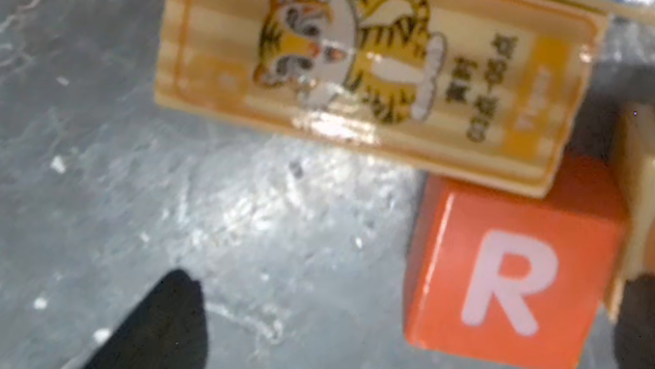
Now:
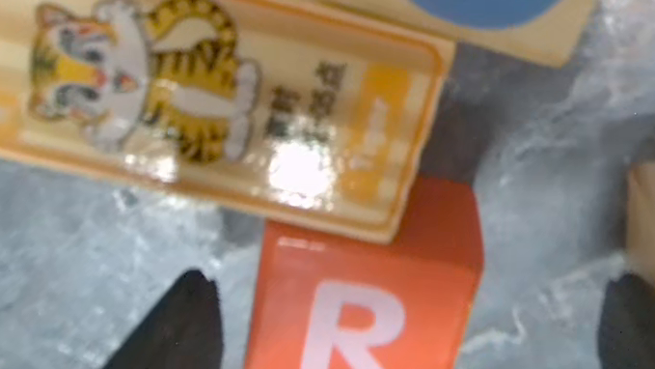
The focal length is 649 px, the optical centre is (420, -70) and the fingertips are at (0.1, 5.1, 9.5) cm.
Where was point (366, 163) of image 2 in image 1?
[528, 124]
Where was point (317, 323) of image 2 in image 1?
[480, 270]
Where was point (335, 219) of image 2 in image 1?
[500, 174]
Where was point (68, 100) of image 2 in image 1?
[286, 69]
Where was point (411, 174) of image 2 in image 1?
[566, 134]
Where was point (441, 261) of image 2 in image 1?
[588, 214]
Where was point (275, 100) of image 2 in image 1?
[456, 68]
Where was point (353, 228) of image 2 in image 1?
[514, 183]
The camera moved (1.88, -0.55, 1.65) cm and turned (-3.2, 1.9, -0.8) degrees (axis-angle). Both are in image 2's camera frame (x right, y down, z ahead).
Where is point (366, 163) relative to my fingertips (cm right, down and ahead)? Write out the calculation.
In image 1: (528, 124)
Lens distortion: small
Without the rotation = (528, 124) rotated by (3.2, -1.9, 0.8) degrees = (502, 86)
Parallax in x = 502 - 366 = 136 px
Pixels from centre = 502 - 420 = 82 px
Depth = (focal length * move right - pixels from centre * move ahead) / parallax = (649 * 1.88 - 82 * 1.65) / 136 = (1220.12 - 135.3) / 136 = 1084.82 / 136 = 8.0 cm
Right of the camera ~ -0.7 cm
Down from the camera ~ 2.7 cm
Offset = (right, down, depth) - fingertips = (-0.7, 2.7, 8.0) - (0.1, 5.1, 9.5) = (-0.8, -2.4, -1.5) cm
Would closing now pinch that exact spot? no
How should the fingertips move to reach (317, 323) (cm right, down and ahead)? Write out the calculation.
In image 1: (480, 270)
Lens distortion: small
Without the rotation = (480, 270) rotated by (3.2, -1.9, 0.8) degrees = (453, 225)
Parallax in x = 453 - 317 = 136 px
Pixels from centre = 453 - 420 = 33 px
Depth = (focal length * move right - pixels from centre * move ahead) / parallax = (649 * 1.88 - 33 * 1.65) / 136 = (1220.12 - 54.45) / 136 = 1165.67 / 136 = 8.6 cm
Right of the camera ~ -1.4 cm
Down from the camera ~ 4.8 cm
Offset = (right, down, depth) - fingertips = (-1.4, 4.8, 8.6) - (0.1, 5.1, 9.5) = (-1.5, -0.3, -0.9) cm
Would closing now pinch that exact spot? yes
